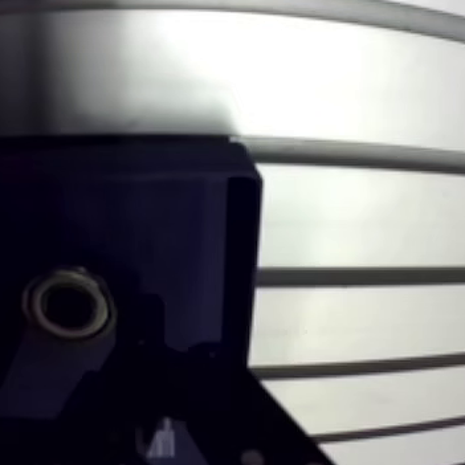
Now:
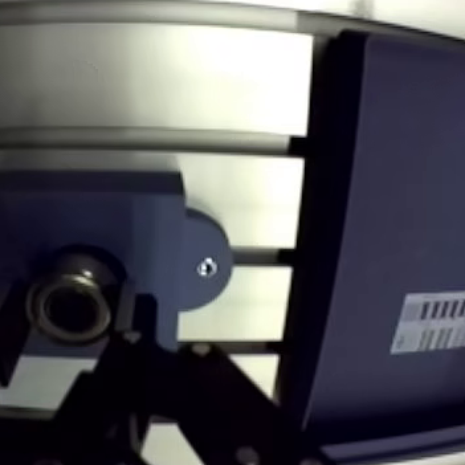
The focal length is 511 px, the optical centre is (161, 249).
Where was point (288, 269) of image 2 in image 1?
out of view
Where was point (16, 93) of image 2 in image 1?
out of view
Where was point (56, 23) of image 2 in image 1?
out of view
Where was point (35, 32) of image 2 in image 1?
out of view
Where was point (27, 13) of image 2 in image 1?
out of view
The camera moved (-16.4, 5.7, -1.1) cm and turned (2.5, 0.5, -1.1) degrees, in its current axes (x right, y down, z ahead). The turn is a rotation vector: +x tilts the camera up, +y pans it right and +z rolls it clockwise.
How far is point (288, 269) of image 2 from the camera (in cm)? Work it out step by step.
In image 1: out of view, so can't triangulate
Estimated depth ≈ 22.0 cm
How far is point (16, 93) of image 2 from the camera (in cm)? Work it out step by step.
In image 1: out of view, so can't triangulate
Estimated depth ≈ 18.3 cm
